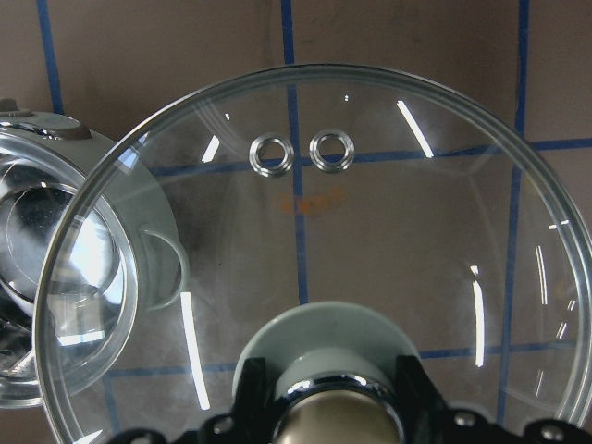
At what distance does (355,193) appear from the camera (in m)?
0.451

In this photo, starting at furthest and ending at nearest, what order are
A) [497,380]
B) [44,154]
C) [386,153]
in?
[497,380]
[386,153]
[44,154]

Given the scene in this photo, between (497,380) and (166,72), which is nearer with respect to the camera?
(166,72)

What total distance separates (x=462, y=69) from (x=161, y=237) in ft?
1.103

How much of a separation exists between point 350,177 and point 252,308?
171 millimetres

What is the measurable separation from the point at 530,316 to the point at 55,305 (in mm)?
469

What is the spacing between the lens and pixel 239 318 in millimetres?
444

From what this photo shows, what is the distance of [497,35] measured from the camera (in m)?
0.429

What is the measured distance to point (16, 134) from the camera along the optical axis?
0.321 m

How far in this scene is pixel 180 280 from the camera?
0.403m

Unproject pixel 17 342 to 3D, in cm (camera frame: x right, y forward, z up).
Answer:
(-28.1, 42.0, -12.2)

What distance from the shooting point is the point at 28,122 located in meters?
0.341

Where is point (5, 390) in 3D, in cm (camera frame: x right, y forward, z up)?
(-27.0, 38.6, -15.7)

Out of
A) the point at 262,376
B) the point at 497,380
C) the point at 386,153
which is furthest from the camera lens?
the point at 497,380

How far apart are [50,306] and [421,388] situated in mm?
175

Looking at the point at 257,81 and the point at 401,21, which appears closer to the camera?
the point at 257,81

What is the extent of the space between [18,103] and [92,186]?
1.048ft

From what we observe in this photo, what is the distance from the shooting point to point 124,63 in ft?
1.419

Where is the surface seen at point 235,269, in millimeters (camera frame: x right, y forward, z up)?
(-68, 439, -52)

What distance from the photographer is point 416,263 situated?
47.5 cm

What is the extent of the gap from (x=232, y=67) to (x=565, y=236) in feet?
1.128

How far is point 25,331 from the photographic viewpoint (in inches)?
17.06

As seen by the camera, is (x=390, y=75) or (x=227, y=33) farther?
(x=227, y=33)
